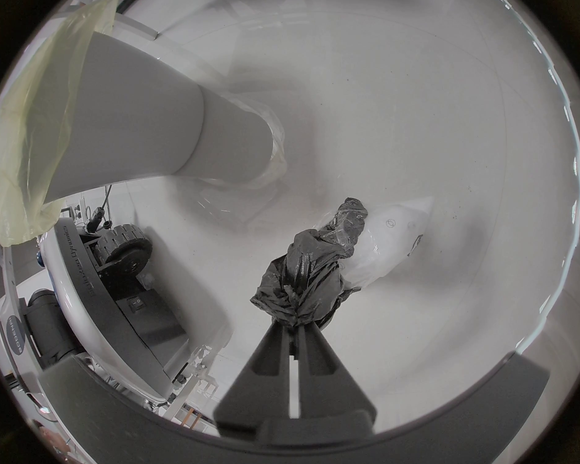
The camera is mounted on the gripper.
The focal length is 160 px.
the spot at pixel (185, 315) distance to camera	36.6 centimetres.
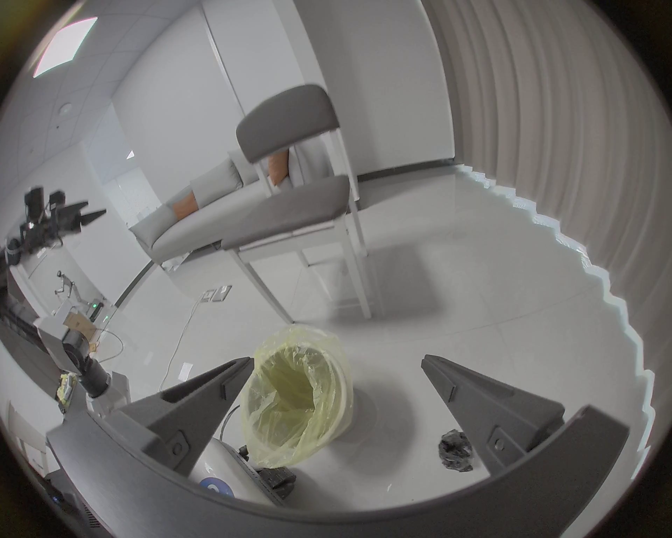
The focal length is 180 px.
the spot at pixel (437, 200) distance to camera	115.6 centimetres.
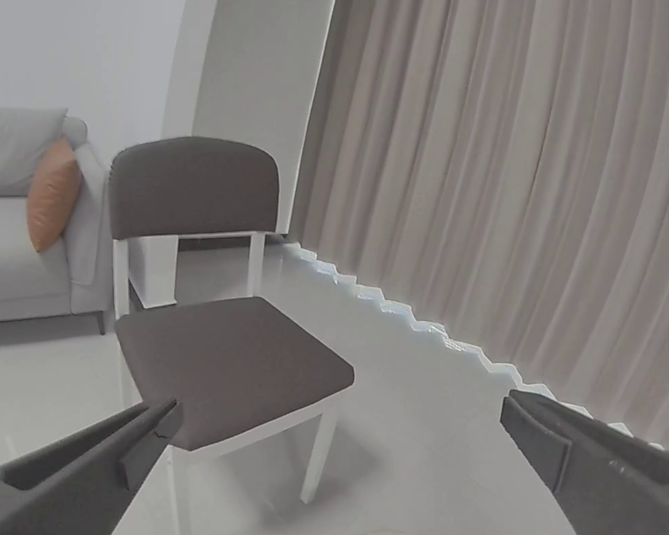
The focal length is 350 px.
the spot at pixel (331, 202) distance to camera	228.9 centimetres.
